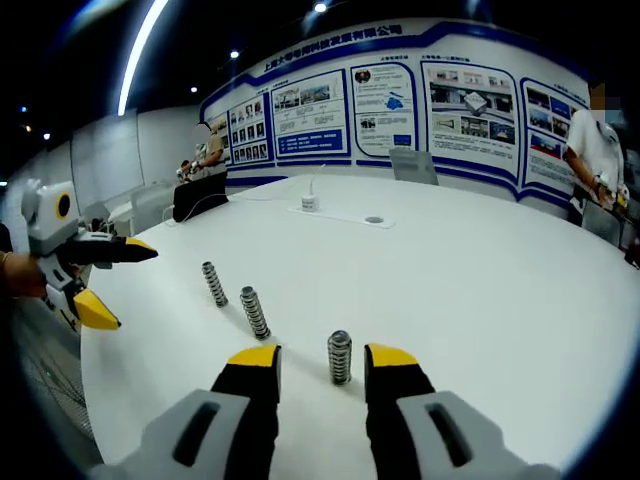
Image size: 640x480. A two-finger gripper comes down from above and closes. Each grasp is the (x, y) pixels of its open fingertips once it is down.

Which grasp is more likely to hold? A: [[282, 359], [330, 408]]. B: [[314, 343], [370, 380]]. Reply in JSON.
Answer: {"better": "B", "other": "misses"}

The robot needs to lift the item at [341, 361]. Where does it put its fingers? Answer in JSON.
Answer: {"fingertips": [[298, 361], [380, 360]]}

